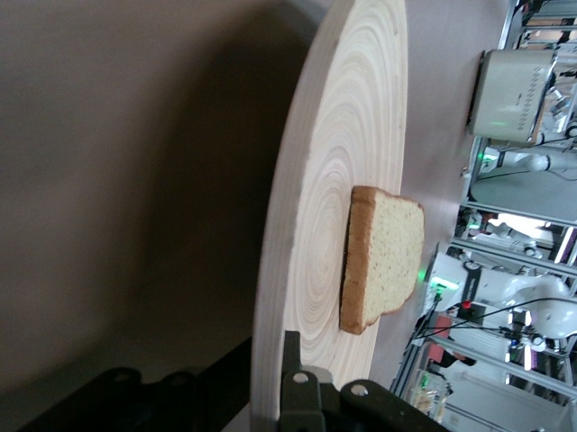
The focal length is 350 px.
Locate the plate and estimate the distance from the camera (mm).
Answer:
[334, 180], 201 mm

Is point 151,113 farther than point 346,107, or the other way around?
point 346,107

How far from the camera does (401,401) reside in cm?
10.4

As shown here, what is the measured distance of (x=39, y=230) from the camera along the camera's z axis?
0.331 feet

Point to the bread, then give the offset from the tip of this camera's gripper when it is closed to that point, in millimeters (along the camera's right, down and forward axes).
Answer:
(383, 252), offset (80, -38, 98)

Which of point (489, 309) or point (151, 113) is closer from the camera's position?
point (151, 113)

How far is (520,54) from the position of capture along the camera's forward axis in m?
0.942

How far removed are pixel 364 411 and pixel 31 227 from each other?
0.109 m

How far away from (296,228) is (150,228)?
0.237ft

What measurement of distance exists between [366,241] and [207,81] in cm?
14.7

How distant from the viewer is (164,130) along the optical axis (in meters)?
0.131

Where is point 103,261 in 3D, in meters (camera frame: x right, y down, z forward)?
(-0.066, 0.015, 0.122)

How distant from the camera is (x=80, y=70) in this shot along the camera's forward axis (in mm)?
100

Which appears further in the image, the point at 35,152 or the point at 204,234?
the point at 204,234

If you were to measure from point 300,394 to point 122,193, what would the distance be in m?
0.090

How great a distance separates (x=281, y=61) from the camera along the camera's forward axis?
0.603 feet

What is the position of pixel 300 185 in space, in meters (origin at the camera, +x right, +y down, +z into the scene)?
(0.003, -0.009, 0.094)

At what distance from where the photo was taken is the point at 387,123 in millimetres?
258

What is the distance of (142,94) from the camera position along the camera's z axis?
119 millimetres
